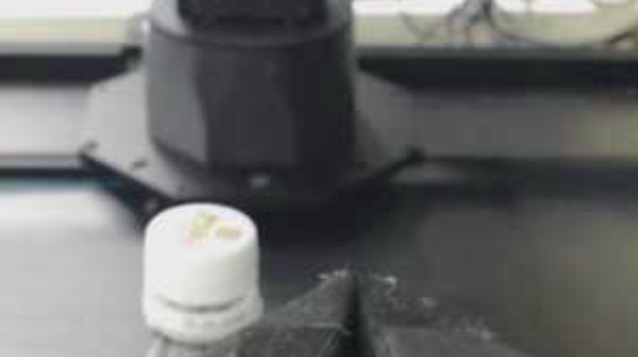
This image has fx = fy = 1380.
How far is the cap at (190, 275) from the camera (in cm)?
38.4
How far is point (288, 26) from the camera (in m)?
0.736
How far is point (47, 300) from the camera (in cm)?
70.6
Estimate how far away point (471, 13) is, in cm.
110.3
